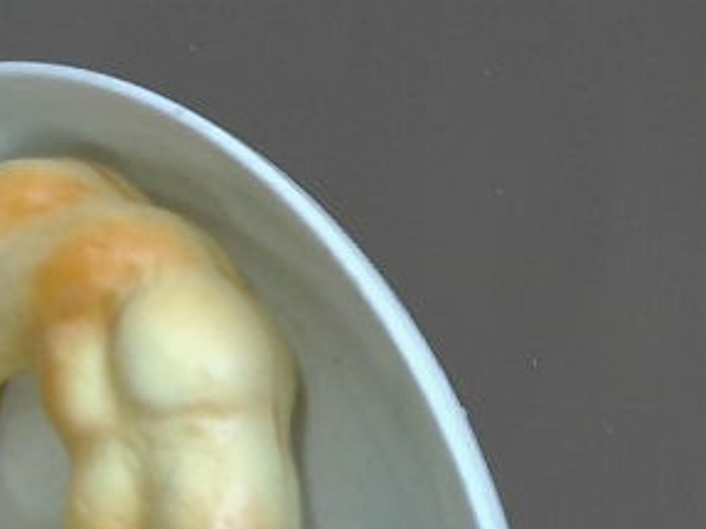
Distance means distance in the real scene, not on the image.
How far from pixel (500, 200) is pixel (608, 372)?
=> 0.062 m
Now find how far pixel (114, 316) is from pixel (655, 141).
=> 0.187 m
Work out which of pixel (608, 372) and pixel (114, 316) is closer to the camera.
=> Pixel (114, 316)
What's nearer the camera in this picture, pixel (40, 33) or pixel (431, 242)?
=> Pixel (431, 242)
Tell me how far into the scene pixel (655, 141) sits, measured from the camera.
=> 0.322 m
Roughly how far is pixel (431, 242) from pixel (389, 365) in the actual scene?
=> 0.182 m
Tell me the distance from the viewpoint to pixel (389, 365).
=> 0.189 m
distance camera pixel (500, 200)
=> 0.353 m
